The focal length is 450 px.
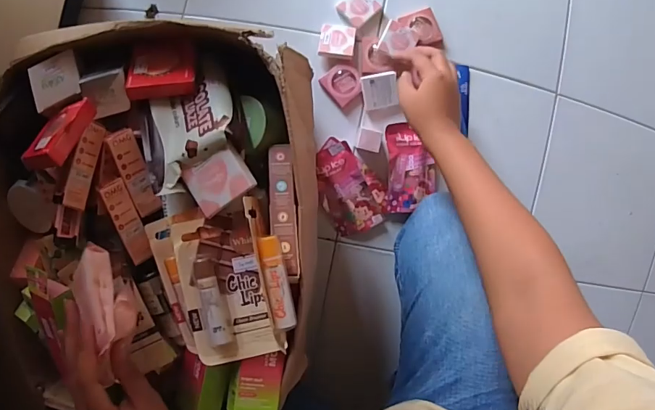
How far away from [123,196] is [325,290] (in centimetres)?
40.5

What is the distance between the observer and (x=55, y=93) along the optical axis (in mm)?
329

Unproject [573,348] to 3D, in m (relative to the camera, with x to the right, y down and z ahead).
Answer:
(0.155, 0.091, 0.241)

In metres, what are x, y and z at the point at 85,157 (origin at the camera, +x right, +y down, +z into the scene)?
(-0.208, -0.040, 0.342)

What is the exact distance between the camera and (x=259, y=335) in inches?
14.03

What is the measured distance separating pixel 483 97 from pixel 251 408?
540 mm

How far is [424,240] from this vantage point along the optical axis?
0.559 metres

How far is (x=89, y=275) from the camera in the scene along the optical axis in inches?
11.67

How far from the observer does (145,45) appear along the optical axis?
13.99 inches

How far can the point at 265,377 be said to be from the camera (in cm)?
36.5

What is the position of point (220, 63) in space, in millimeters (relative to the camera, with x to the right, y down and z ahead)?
(-99, -128, 384)

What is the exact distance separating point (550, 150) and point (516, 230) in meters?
0.346

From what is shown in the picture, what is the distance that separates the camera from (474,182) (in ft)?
1.433

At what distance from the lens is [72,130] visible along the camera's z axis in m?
0.311

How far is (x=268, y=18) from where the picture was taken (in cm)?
61.8
